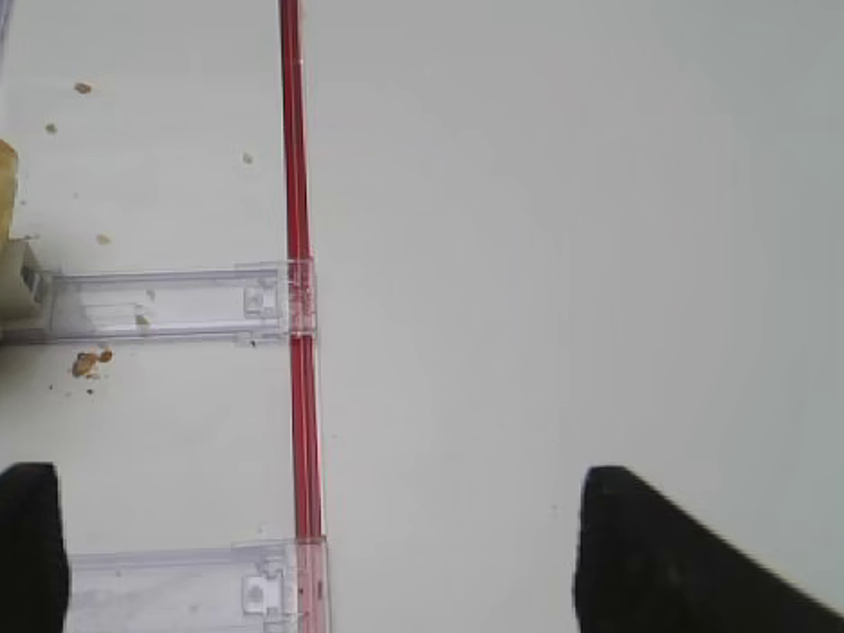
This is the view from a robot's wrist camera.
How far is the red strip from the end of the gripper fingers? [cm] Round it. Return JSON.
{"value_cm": 24}
